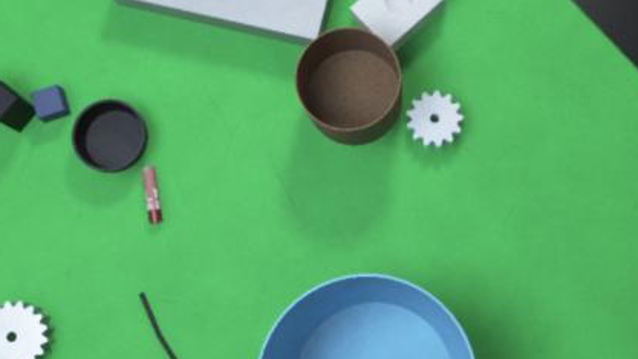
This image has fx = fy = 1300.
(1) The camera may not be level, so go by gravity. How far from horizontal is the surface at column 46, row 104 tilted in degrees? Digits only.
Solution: 1
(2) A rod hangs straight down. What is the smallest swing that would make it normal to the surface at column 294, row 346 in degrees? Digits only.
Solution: 78
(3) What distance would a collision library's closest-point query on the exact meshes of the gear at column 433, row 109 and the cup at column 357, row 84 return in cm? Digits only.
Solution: 0.6
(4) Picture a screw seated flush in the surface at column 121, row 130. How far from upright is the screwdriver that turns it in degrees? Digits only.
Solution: 0
